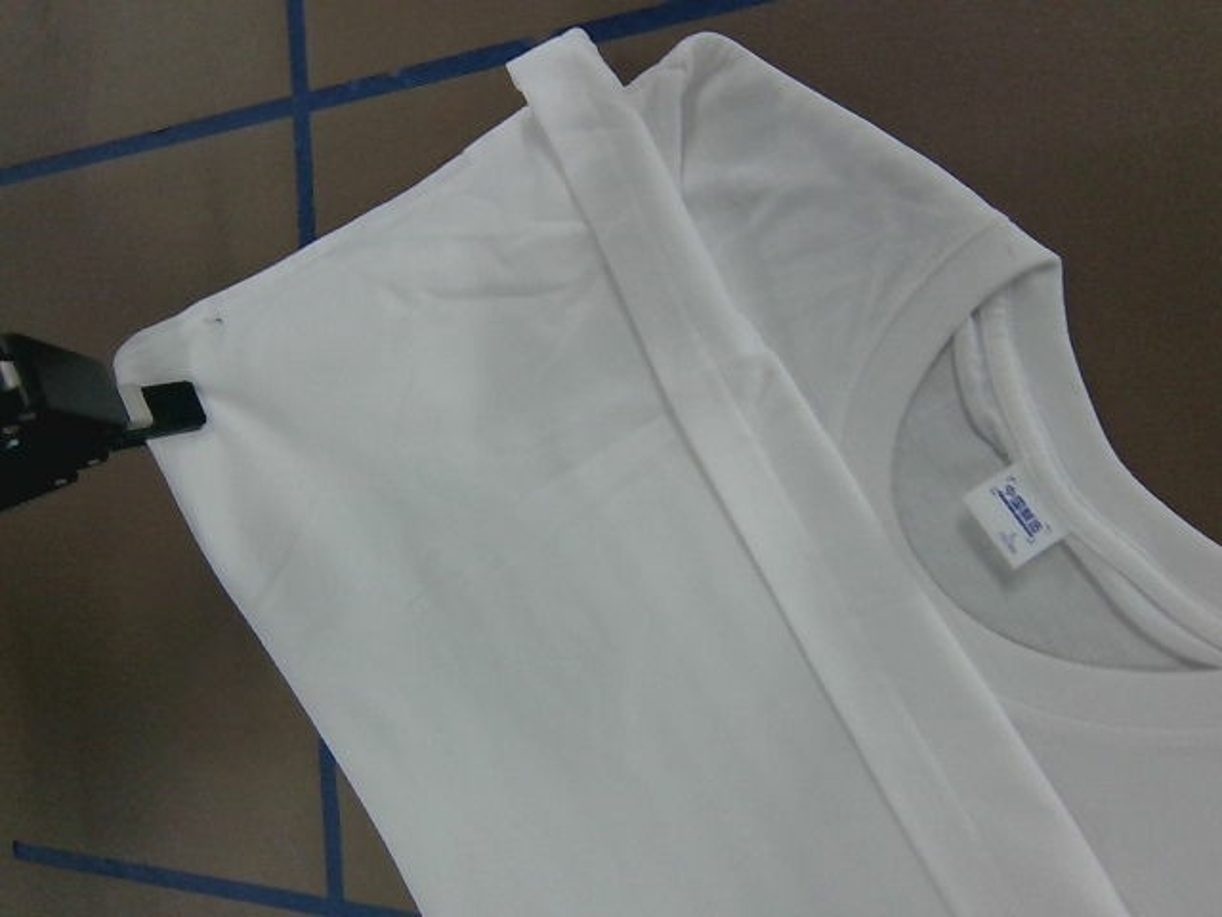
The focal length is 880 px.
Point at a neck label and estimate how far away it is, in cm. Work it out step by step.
Position in the image: (1007, 507)
Edges: (989, 480), (1040, 552)
Apparent size = √((1040 - 989)² + (552 - 480)²) = 88 px
Real size ≈ 3.0 cm
Depth = focal length · real size / apparent size = 880 · 3.0 / 88 = 30.0 cm
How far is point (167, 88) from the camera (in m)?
0.454
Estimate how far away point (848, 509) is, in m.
0.328
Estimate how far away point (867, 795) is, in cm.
32.3
